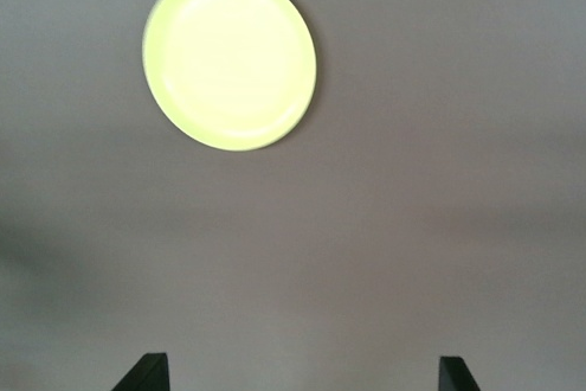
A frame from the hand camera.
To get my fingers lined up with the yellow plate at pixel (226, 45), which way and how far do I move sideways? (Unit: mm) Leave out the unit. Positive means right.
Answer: -107
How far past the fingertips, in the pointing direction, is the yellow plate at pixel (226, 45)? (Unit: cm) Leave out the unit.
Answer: 35.4
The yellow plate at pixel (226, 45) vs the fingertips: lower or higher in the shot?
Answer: higher
